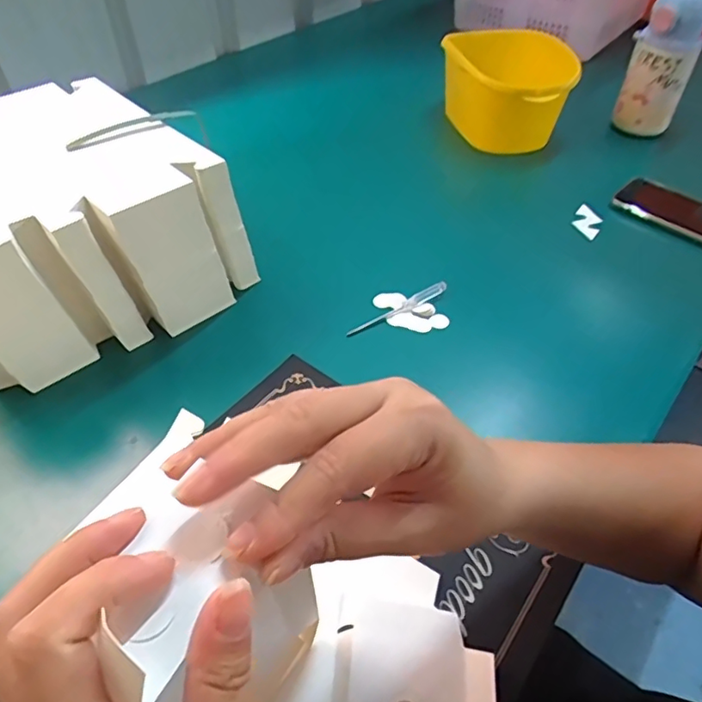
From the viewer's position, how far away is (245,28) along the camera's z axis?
110.1cm

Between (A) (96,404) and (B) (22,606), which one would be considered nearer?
(B) (22,606)

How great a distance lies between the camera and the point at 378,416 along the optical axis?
0.210 metres

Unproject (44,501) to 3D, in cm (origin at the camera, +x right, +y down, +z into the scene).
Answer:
(-32.5, 15.9, 59.5)

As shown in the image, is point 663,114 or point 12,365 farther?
point 663,114

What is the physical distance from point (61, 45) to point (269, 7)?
0.447 meters

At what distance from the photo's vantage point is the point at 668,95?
0.821m

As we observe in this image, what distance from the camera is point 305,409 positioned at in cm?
20.2

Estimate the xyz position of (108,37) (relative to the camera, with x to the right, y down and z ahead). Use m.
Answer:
(-0.382, -0.495, 0.897)

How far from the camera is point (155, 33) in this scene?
94.3 cm

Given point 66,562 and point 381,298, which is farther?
point 381,298

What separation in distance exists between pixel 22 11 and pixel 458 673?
0.964 metres

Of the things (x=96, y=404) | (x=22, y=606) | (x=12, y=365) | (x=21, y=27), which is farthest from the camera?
(x=21, y=27)

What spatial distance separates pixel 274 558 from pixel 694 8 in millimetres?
890

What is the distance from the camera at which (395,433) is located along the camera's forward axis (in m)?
0.203

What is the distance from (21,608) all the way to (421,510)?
0.135 meters

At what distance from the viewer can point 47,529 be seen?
0.598 m

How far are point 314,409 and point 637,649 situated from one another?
1108 millimetres

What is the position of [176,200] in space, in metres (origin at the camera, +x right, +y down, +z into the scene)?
(-0.145, -0.125, 0.470)

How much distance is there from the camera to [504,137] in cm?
86.4

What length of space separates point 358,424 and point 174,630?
0.296 feet

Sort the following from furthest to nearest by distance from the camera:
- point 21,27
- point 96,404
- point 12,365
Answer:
point 21,27 > point 96,404 > point 12,365

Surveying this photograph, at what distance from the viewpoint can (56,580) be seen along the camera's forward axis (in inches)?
7.00
